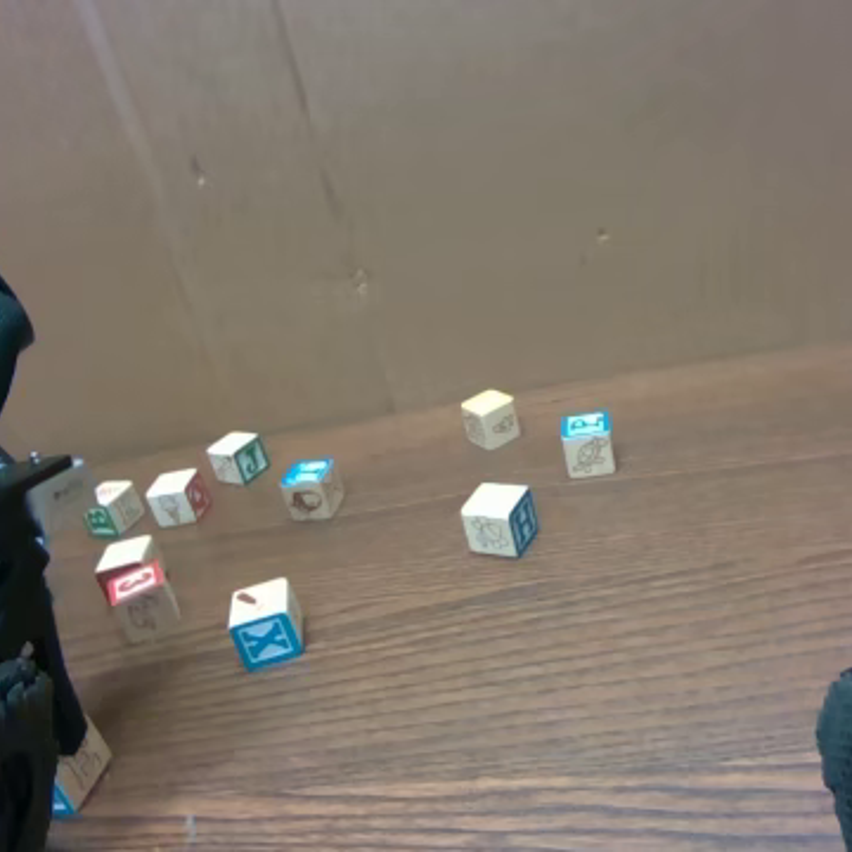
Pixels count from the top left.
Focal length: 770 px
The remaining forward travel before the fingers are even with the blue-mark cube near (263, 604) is 25.0 cm.
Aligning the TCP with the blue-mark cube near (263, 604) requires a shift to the left.
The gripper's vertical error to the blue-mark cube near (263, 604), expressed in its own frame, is 17.9 cm down.
